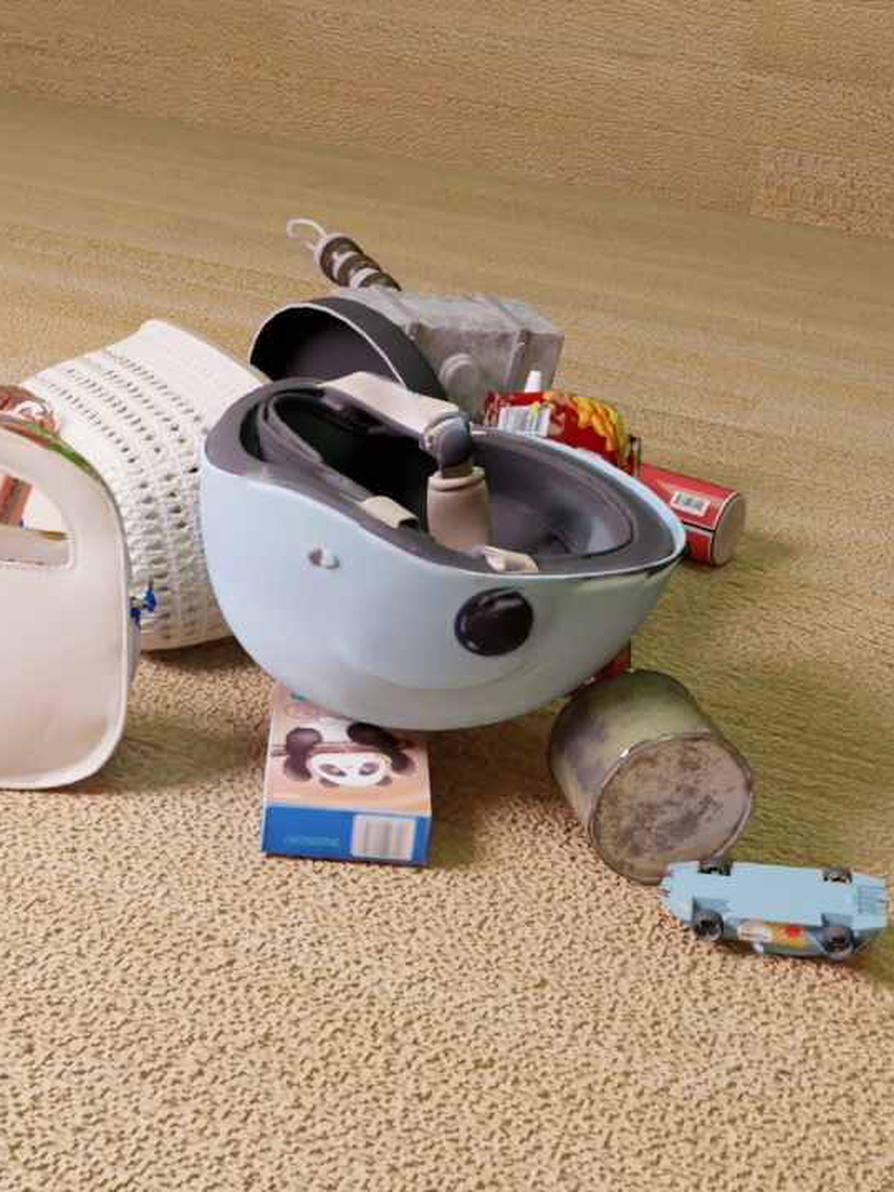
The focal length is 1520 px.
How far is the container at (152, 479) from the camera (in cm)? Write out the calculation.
Edges: (93, 350), (224, 638)
Physical size ≈ 20.8 cm
Size in pixels = √((224 − 93)² + (638 − 350)²) = 316 px
Depth = focal length × physical size ÷ size in pixels = 1520 × 20.8 ÷ 316 = 100.1 cm
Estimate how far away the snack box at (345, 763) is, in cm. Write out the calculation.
Edges: (280, 684), (280, 854)
Physical size ≈ 9.4 cm
Size in pixels = 854 − 684 = 170 px
Depth = focal length × physical size ÷ size in pixels = 1520 × 9.4 ÷ 170 = 84.0 cm
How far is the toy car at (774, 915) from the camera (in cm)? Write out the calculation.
Edges: (661, 901), (888, 917)
Physical size ≈ 11.3 cm
Size in pixels = √((888 − 661)² + (917 − 901)²) = 228 px
Depth = focal length × physical size ÷ size in pixels = 1520 × 11.3 ÷ 228 = 75.3 cm
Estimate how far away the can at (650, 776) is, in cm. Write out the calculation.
Edges: (600, 679), (700, 860)
Physical size ≈ 11.0 cm
Size in pixels = √((700 − 600)² + (860 − 679)²) = 207 px
Depth = focal length × physical size ÷ size in pixels = 1520 × 11.0 ÷ 207 = 80.8 cm
